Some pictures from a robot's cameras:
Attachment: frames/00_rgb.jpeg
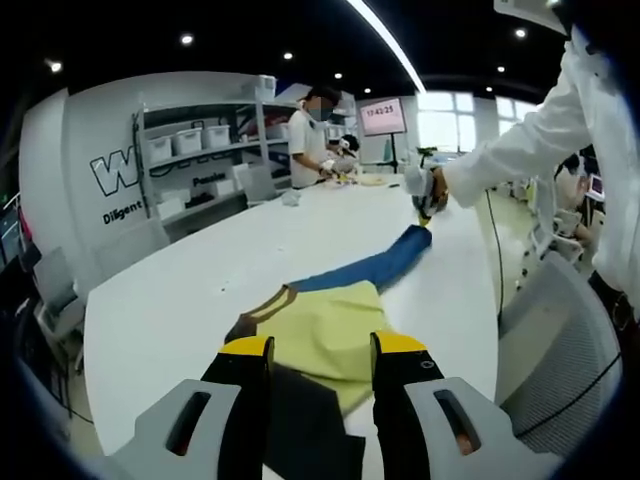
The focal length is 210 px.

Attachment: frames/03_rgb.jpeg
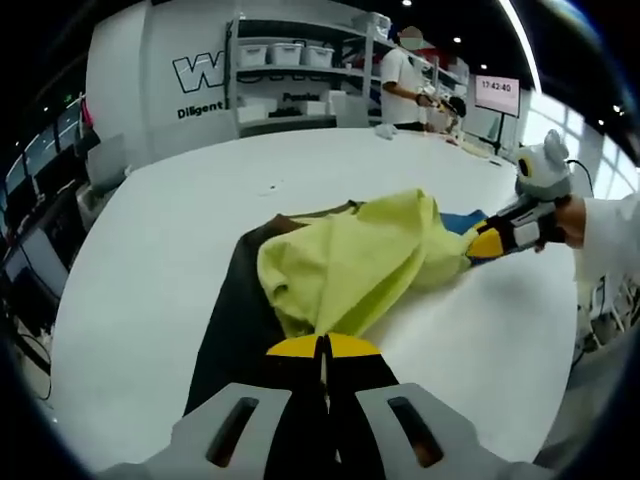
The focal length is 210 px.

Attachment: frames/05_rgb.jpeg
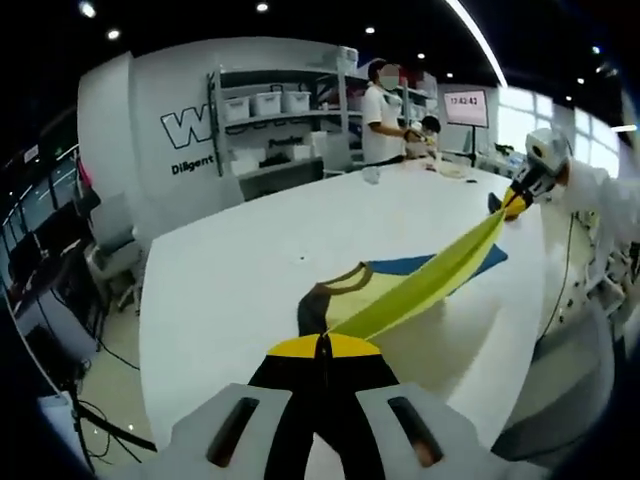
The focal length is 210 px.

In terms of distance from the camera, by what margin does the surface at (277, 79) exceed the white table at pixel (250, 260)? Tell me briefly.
It's 146.8 centimetres farther away.
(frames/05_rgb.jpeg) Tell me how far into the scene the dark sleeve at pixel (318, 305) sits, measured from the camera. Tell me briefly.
Around 40.1 centimetres.
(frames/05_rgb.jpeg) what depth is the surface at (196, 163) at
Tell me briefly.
The camera is 206.4 centimetres from the surface at (196, 163).
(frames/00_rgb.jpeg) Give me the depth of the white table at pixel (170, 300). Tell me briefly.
Close to 43.7 centimetres.
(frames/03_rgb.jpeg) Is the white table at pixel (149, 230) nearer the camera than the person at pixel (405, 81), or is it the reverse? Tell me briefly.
The white table is nearer.
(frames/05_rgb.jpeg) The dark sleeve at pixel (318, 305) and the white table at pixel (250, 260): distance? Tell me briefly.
About 26.0 centimetres.
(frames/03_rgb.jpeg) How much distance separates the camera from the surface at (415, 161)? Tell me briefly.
60.8 centimetres or so.
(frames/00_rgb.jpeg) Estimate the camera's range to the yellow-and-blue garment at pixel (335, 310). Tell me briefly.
Roughly 33.5 centimetres from the viewpoint.
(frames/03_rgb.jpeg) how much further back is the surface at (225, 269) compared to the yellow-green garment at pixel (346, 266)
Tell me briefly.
That's about 7.0 centimetres.
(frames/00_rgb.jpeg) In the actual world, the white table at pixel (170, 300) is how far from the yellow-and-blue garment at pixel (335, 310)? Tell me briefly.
Roughly 44.2 centimetres in a straight line.
